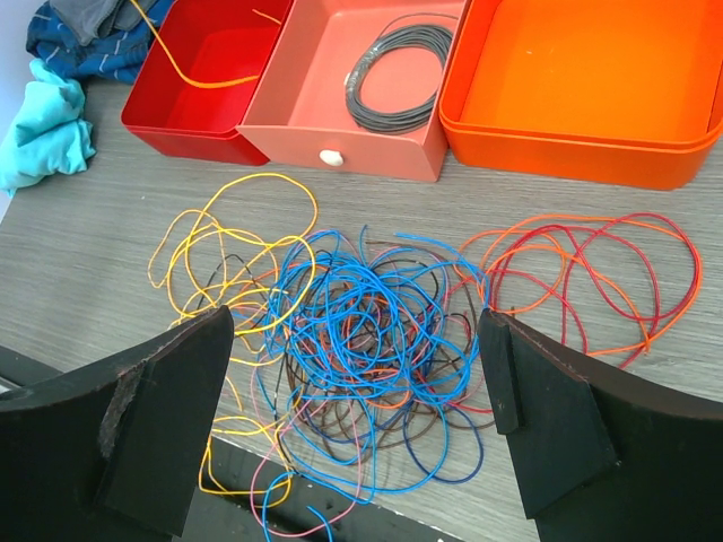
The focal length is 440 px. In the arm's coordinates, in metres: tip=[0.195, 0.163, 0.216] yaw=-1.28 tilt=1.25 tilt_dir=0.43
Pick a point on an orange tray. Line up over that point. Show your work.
Orange tray: pixel (601, 90)
Where the gripper would land: (465, 382)
Gap right in the image ≈ 0.126 m
Gap up in the image ≈ 0.224 m
Image right, in the arm's axes = (cos(yaw), sin(yaw)) = (cos(-1.28), sin(-1.28)) = (0.287, -0.958)
Image up, in the arm's axes = (-sin(yaw), cos(yaw)) = (0.958, 0.287)
Move = gap right × image right + gap up × image up = 0.126 × (0.287, -0.958) + 0.224 × (0.958, 0.287) = (0.251, -0.056) m
Target = tip + move = (0.195, 0.163) + (0.251, -0.056) = (0.446, 0.107) m
Distance to move = √(0.251² + (-0.056)²) = 0.257 m
Lined up before moving (within 0.02 m)? 0.257 ≥ 0.02, so no
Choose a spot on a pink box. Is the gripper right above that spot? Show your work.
Pink box: pixel (297, 117)
Where the gripper would land: (465, 382)
Gap right in the image ≈ -0.155 m
Gap up in the image ≈ 0.277 m
Image right, in the arm's axes = (cos(yaw), sin(yaw)) = (cos(-1.28), sin(-1.28)) = (0.287, -0.958)
Image up, in the arm's axes = (-sin(yaw), cos(yaw)) = (0.958, 0.287)
Move = gap right × image right + gap up × image up = -0.155 × (0.287, -0.958) + 0.277 × (0.958, 0.287) = (0.221, 0.228) m
Target = tip + move = (0.195, 0.163) + (0.221, 0.228) = (0.416, 0.391) m
Distance to move = √(0.221² + 0.228²) = 0.318 m
Lined up (within 0.02 m)? 0.318 ≥ 0.02, so no
